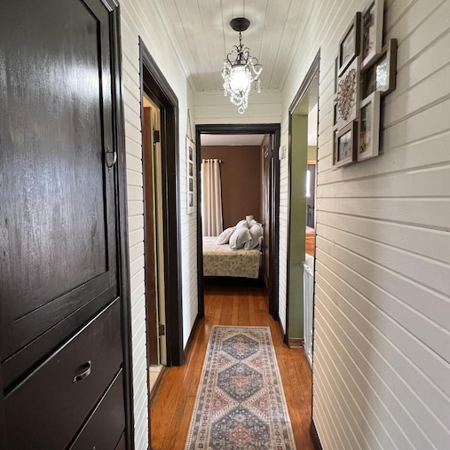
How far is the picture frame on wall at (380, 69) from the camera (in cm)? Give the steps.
Endpoints: (388, 40), (387, 94)
Physical size: about 16.4 cm
Size in pixels = sqrt((388 - 387)^2 + (94 - 40)^2) = 54 px
Focal length: about 300 px
Depth = focal length * physical size / size in pixels = 300 * 16.4 / 54 = 91.1 cm
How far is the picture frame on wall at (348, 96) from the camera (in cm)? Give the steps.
Endpoints: (357, 57), (337, 127)
Physical size: about 28.9 cm
Size in pixels = sqrt((357 - 337)^2 + (127 - 57)^2) = 73 px
Depth = focal length * physical size / size in pixels = 300 * 28.9 / 73 = 118.8 cm
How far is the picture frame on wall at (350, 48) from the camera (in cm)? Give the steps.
Endpoints: (360, 12), (337, 76)
Physical size: about 26.4 cm
Size in pixels = sqrt((360 - 337)^2 + (76 - 12)^2) = 68 px
Depth = focal length * physical size / size in pixels = 300 * 26.4 / 68 = 116.5 cm
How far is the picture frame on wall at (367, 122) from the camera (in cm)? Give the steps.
Endpoints: (370, 93), (368, 159)
Physical size: about 22.2 cm
Size in pixels = sqrt((370 - 368)^2 + (159 - 93)^2) = 66 px
Depth = focal length * physical size / size in pixels = 300 * 22.2 / 66 = 100.9 cm
